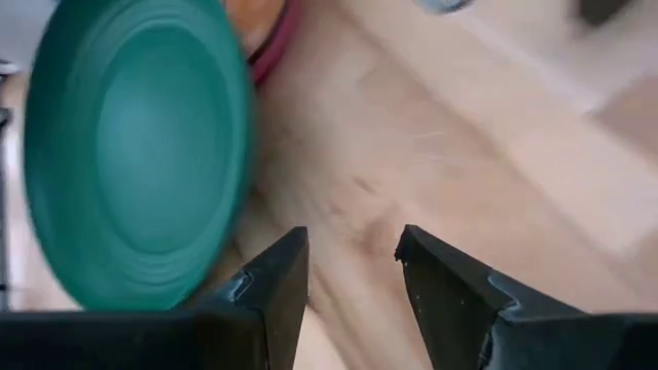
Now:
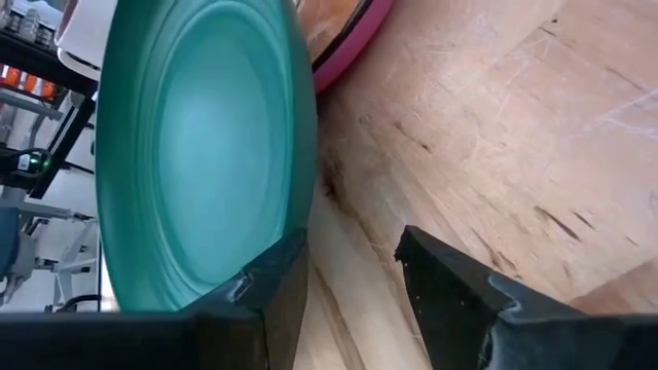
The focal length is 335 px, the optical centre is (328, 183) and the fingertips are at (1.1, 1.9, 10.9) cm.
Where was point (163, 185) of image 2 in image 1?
[103, 181]
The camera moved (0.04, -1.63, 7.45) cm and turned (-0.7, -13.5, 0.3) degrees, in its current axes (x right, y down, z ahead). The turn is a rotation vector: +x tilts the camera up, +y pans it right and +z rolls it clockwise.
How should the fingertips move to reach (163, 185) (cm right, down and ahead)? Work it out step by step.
In image 1: (103, 181)
Lens distortion: small
Without the rotation = (103, 181) rotated by (0.7, 13.5, -0.3) degrees = (203, 178)
Parallax in x = 203 - 163 = 40 px
Pixels from centre = 203 - 328 = -125 px
Depth = (focal length * move right - pixels from centre * move ahead) / parallax = (335 * 0.04 - (-125) * 7.45) / 40 = (13.4 - (-931.25)) / 40 = 944.65 / 40 = 23.6 cm
Right of the camera = (x - centre x) * depth / focal length = (163 - 328) * 23.6 / 335 = -11.6 cm
Down from the camera = (y - centre y) * depth / focal length = (185 - 183) * 23.6 / 335 = 0.1 cm
From the fingertips = (right, down, depth) - fingertips = (-11.6, 0.1, 23.6) - (1.1, 1.9, 10.9) = (-12.7, -1.8, 12.7) cm
Would closing now pinch that exact spot? no
